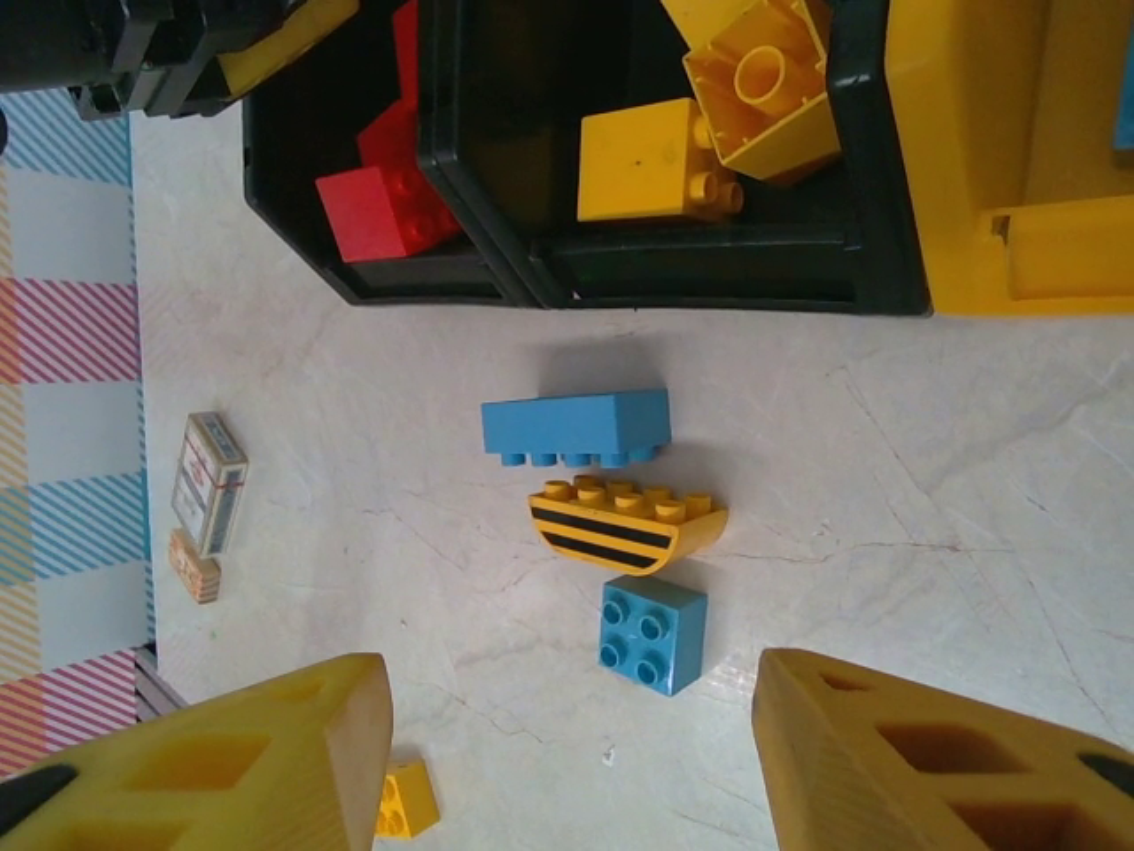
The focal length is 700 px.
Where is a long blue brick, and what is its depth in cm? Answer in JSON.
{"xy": [580, 428], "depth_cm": 23.2}
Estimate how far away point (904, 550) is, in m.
0.197
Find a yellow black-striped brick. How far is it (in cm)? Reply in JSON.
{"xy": [624, 522], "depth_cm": 22.4}
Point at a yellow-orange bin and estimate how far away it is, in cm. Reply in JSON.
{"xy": [1010, 160], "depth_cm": 14.9}
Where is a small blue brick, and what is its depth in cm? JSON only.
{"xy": [654, 632], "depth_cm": 23.5}
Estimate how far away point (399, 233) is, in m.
0.243
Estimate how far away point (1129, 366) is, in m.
0.160
